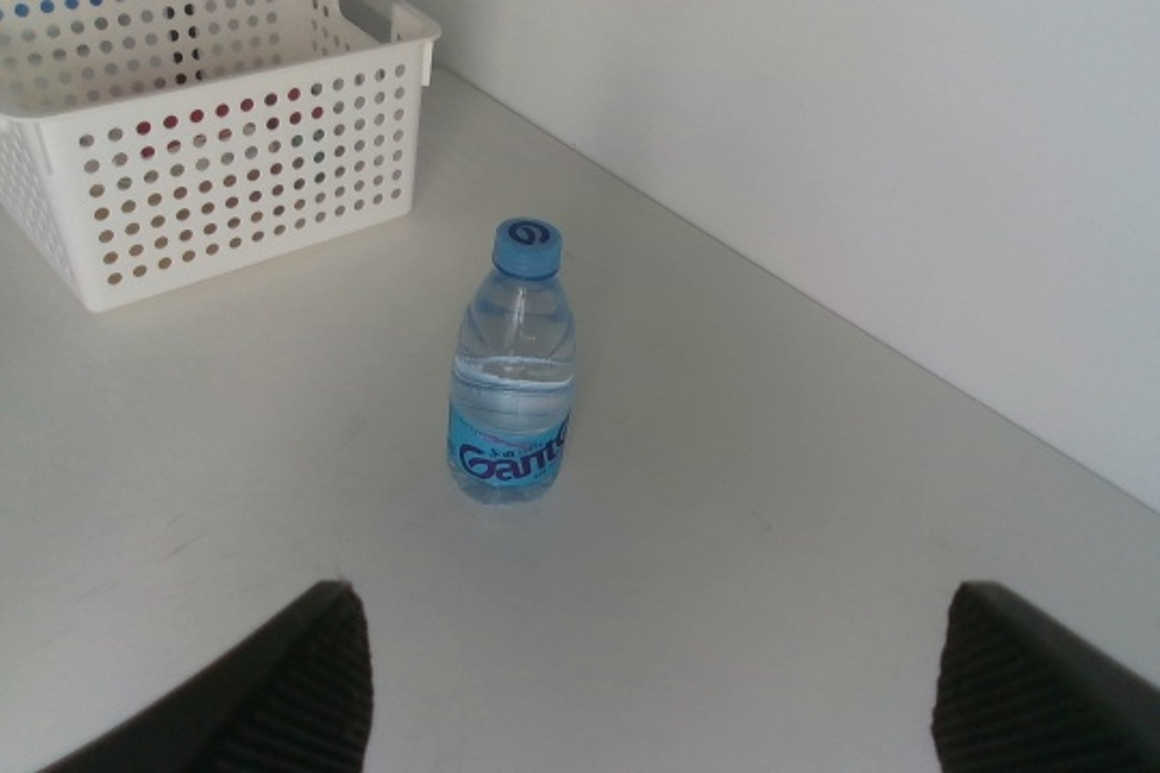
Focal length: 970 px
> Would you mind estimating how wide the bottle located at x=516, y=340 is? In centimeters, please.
6.0 centimeters
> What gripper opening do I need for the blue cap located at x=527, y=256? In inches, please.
1.2 inches
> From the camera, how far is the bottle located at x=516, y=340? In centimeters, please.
45.9 centimeters
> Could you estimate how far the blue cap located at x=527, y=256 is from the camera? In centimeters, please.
44.1 centimeters
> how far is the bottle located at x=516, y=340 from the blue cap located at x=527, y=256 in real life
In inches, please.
1.6 inches
